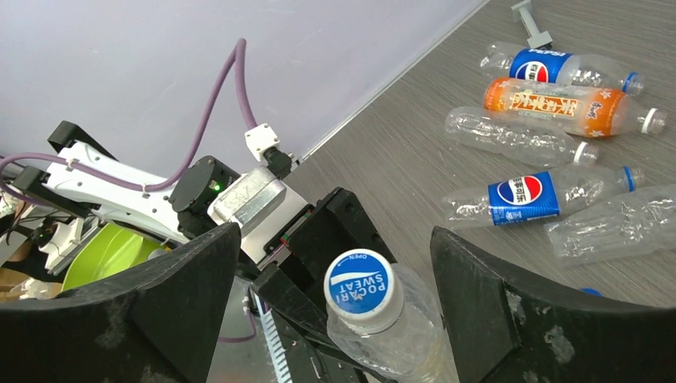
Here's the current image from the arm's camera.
Question: To pass between the slim bottle at (592, 112) and the blue-and-white bottle cap at (362, 285) without going around either, which side of the blue-and-white bottle cap at (362, 285) should the fingers skim past, left or right?
A) left
B) right
Answer: B

Question: To get the slim bottle at (592, 112) sharp after focusing on the blue-and-white bottle cap at (362, 285), would the focus have to move farther out?
A) no
B) yes
Answer: B

Question: If they were exactly equal in size, which would fill less of the frame: the slim bottle at (592, 112) or the blue-and-white bottle cap at (362, 285)?
A) the blue-and-white bottle cap
B) the slim bottle
Answer: B

Question: Would pushing the slim bottle at (592, 112) away from the blue-and-white bottle cap at (362, 285) send it rightward in this image?
A) yes
B) no
Answer: A

